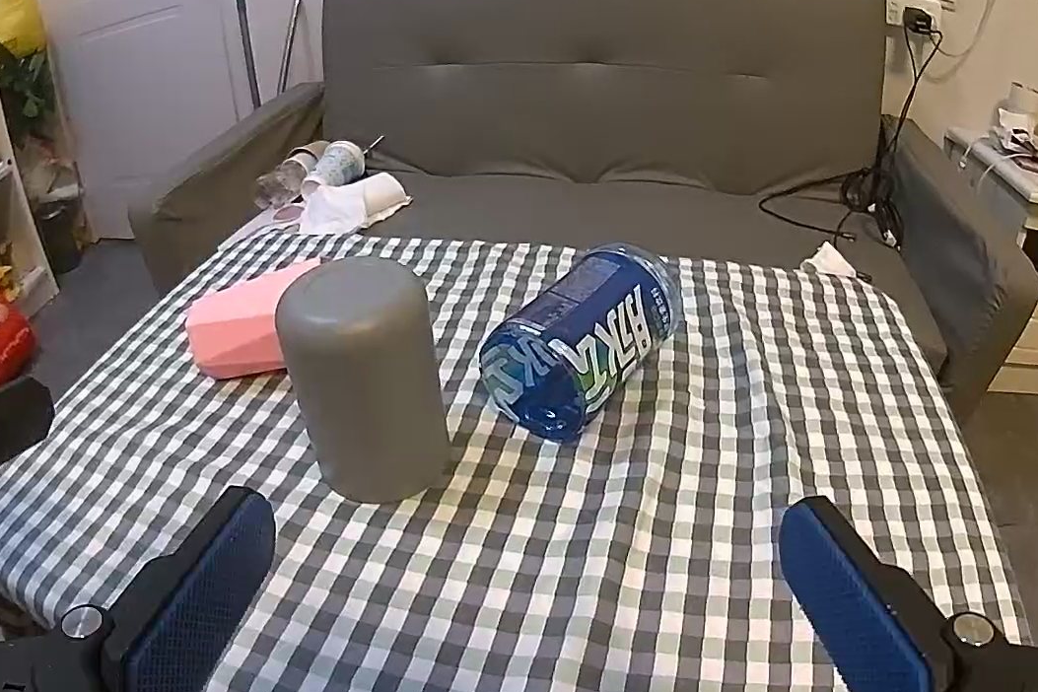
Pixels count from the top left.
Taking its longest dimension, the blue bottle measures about 11.9 cm.
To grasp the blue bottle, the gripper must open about 6.0 cm.
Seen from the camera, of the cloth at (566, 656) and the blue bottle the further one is the blue bottle.
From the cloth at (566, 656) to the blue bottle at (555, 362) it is 13.0 cm.
